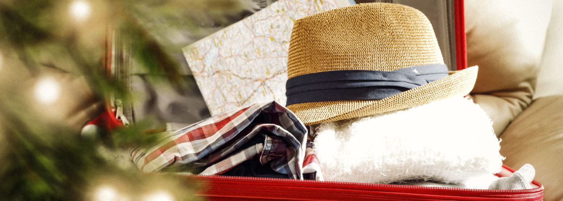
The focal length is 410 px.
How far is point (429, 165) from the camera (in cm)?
53.1
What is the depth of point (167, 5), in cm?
24.8
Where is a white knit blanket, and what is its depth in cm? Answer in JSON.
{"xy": [409, 144], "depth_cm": 53.2}
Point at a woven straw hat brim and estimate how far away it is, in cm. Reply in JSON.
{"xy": [388, 103], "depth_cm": 59.6}
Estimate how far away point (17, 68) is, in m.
0.24
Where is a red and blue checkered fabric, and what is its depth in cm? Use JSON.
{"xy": [234, 143], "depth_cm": 54.0}
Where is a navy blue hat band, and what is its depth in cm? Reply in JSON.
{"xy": [360, 83], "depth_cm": 61.7}
